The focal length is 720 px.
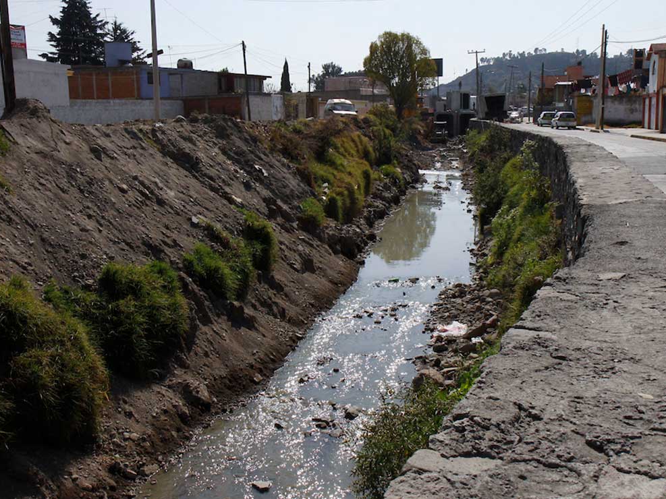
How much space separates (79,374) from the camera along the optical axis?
734 centimetres

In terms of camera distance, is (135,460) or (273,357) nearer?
(135,460)

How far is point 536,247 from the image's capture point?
1139cm

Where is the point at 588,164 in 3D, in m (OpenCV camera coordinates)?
(3.99, -1.32, 11.18)

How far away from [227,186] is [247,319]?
19.3 feet

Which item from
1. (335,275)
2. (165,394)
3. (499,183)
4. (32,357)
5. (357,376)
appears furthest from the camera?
(499,183)

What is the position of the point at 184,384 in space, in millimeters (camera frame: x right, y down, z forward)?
(-1889, 1722, 9122)

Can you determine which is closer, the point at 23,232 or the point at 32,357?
the point at 32,357

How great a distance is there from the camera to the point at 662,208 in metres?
7.39

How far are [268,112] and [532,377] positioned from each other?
46939 millimetres

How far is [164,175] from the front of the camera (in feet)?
48.8

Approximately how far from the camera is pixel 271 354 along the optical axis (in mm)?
11198

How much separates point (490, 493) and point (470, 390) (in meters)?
0.86

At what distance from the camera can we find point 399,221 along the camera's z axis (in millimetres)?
25151

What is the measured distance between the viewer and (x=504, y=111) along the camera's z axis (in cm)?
6578

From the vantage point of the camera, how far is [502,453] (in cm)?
309

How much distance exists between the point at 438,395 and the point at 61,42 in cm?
5566

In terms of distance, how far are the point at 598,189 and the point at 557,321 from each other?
489 centimetres

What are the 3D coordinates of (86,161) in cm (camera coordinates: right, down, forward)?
(-435, -155, 1263)

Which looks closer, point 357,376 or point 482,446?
point 482,446

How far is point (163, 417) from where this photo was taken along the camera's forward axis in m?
8.43

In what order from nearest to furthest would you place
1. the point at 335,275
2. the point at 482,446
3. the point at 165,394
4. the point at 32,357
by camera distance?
1. the point at 482,446
2. the point at 32,357
3. the point at 165,394
4. the point at 335,275

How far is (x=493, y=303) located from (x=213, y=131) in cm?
1066
